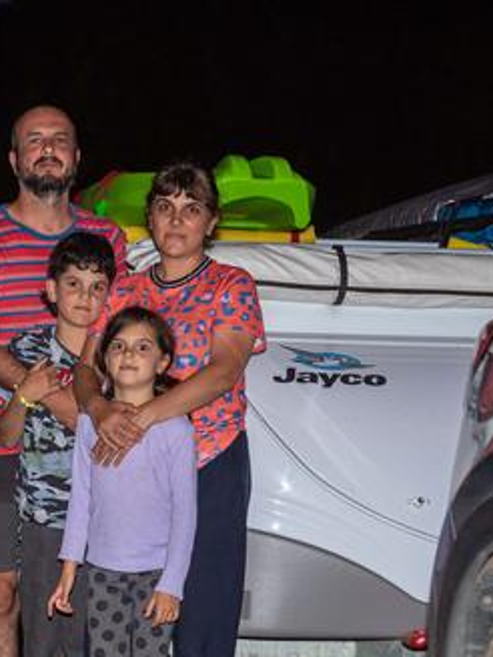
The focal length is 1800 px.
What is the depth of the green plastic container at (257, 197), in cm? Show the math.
Endpoints: (218, 193), (314, 193)
True size ≈ 37.3 cm
Apparent size = 314 − 218 = 96 px
Distance = focal length × true size ÷ apparent size = 1800 × 37.3 ÷ 96 = 699.4 cm
